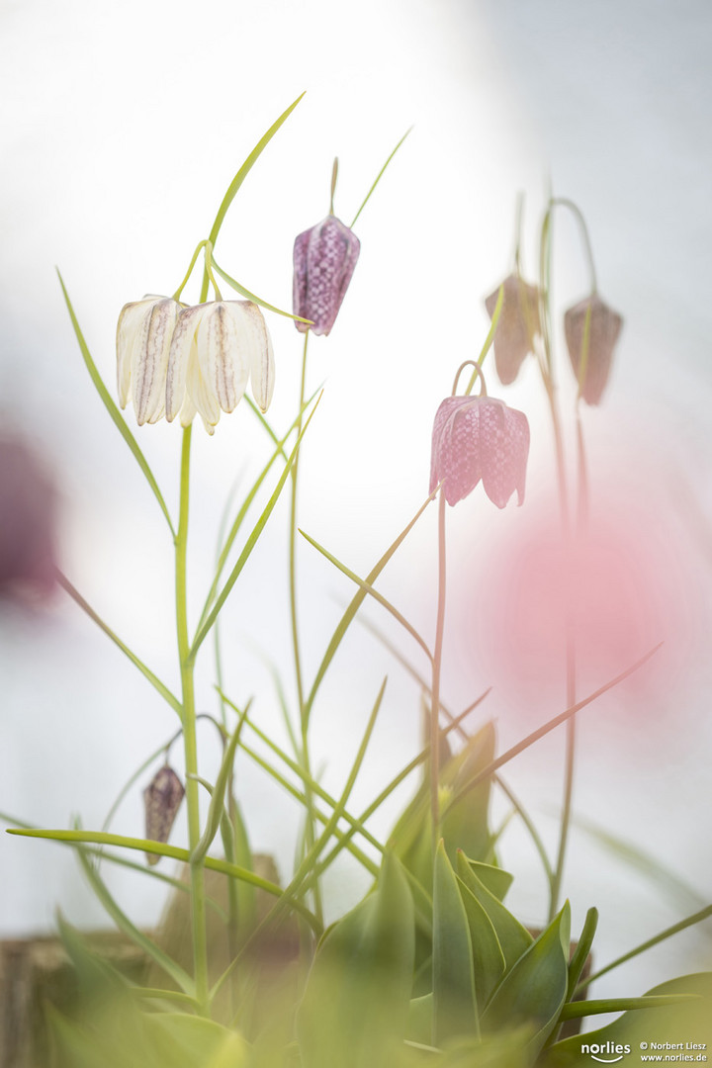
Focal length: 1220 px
### Checking: how far is the broad green leaf at [449, 958] from my camera right now?
32.8 centimetres

### Camera distance of the curved flower stem at [566, 552]?
40.7 centimetres

### For this photo, is the surface at [692, 738] or the drooping flower bell at [218, 361] closer to the camera?
The drooping flower bell at [218, 361]

### depth of the dark maroon flower bud at [322, 272]
37.4 centimetres

### Estimate the true distance between the drooping flower bell at [218, 361] and the dark maroon flower bud at [322, 272].
5.5 centimetres

### What's the distance to the surface at [623, 48] from the camera position?
49.2 centimetres

### Say the depth of the blade of grass at [161, 851].
34.0 centimetres

### Now find how far the curved flower stem at [566, 552] is from the surface at [220, 68].
25.4 centimetres

